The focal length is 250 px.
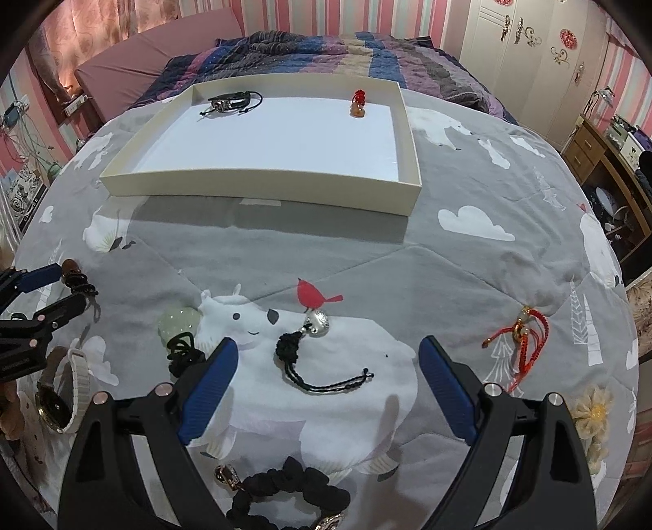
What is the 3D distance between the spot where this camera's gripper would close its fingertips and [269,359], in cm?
4.0

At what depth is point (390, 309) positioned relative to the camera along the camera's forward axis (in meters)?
0.155

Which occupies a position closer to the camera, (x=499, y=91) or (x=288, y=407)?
(x=288, y=407)

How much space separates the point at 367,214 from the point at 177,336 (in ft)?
0.539

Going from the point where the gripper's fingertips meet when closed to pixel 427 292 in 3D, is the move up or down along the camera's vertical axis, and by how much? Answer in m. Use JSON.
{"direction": "up", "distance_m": 0.019}

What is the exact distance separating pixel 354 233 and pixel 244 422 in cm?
14.7

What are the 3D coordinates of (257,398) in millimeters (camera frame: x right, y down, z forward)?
(-40, 76, 127)

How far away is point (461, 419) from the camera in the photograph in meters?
0.065

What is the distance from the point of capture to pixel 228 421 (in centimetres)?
11.9

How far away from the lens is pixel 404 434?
118 mm

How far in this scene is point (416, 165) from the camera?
0.176 metres

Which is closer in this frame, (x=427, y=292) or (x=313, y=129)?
(x=427, y=292)

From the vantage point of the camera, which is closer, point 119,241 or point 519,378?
point 519,378

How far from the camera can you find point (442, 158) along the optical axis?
0.765ft

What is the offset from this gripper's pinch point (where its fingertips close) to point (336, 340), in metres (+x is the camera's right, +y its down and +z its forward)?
(0.005, 0.007, 0.017)

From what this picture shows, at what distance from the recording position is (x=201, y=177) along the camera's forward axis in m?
0.178

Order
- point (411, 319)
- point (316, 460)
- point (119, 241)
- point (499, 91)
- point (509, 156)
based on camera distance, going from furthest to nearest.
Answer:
point (499, 91) > point (509, 156) > point (119, 241) > point (411, 319) > point (316, 460)

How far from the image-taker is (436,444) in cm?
11.3

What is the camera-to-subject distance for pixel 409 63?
1036 millimetres

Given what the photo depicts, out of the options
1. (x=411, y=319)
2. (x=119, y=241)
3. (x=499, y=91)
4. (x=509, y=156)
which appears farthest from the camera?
(x=499, y=91)

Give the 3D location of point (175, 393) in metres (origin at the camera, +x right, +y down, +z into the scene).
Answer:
(-0.051, 0.043, 0.066)

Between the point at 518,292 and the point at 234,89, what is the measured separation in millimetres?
443

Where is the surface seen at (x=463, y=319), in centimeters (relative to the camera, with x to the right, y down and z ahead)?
(9.4, 3.5, 15.2)

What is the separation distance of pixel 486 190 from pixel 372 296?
6.92 inches

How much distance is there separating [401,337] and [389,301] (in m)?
0.025

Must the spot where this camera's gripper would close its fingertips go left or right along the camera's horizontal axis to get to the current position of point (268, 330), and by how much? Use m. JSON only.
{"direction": "left", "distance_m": 0.036}

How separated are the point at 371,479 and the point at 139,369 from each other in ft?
0.544
